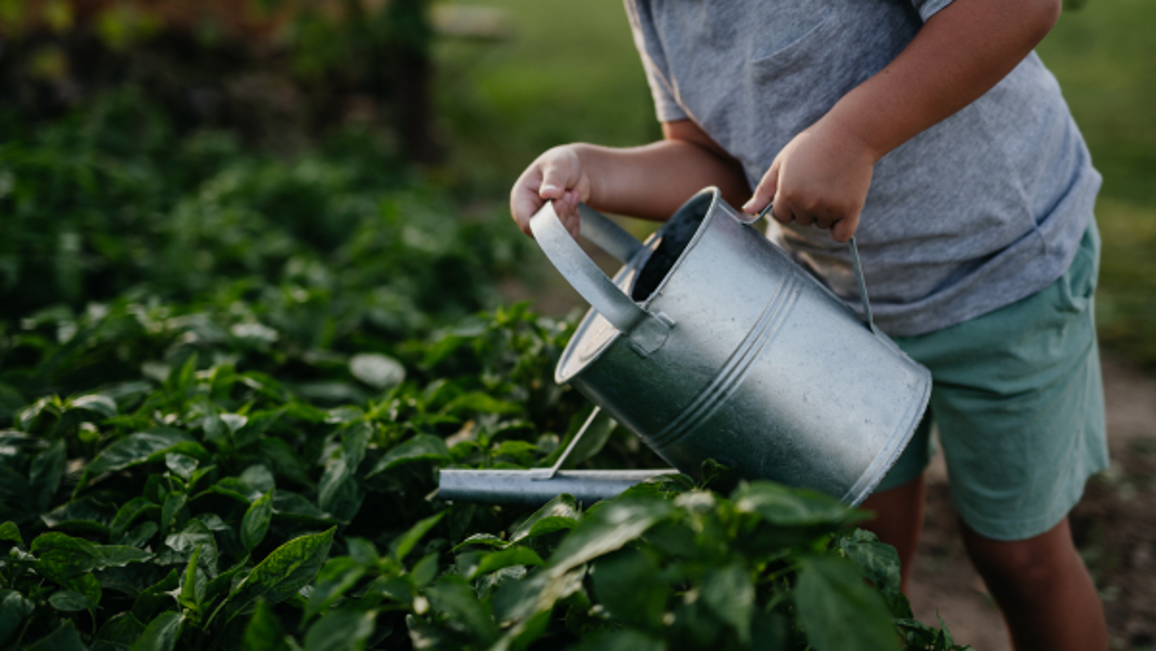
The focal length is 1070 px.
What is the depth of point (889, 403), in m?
0.702
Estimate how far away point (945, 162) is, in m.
0.800
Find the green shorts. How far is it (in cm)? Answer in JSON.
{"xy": [1016, 407], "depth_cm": 83.9}
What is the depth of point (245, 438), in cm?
85.2
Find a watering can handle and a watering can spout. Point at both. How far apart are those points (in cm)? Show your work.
Watering can handle: at (596, 278), depth ≈ 65.0 cm
Watering can spout: at (538, 488), depth ≈ 74.3 cm
Gap across the image ≈ 14.7 cm
Depth gap = 74.3 - 65.0 = 9.3 cm
Distance = √(gap across the image² + depth gap²) = √(14.7² + 9.3²) = 17.4 cm
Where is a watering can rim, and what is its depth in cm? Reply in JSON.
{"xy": [630, 278], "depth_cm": 81.9}
